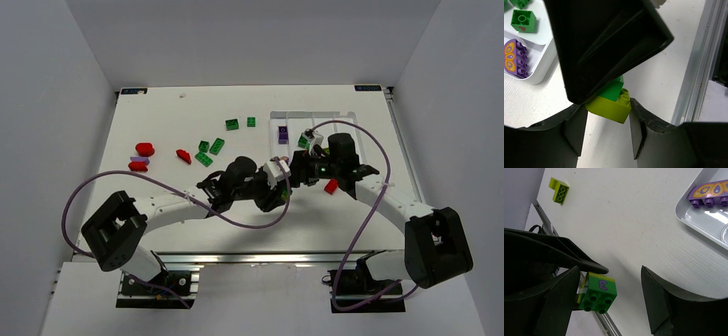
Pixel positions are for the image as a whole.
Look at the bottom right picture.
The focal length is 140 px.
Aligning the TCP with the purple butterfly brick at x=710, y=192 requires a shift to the right.
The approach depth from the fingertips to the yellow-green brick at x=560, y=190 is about 35.6 cm.
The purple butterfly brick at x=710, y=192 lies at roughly 16.6 cm from the camera.
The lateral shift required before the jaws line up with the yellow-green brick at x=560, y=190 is 17.9 cm to the left.
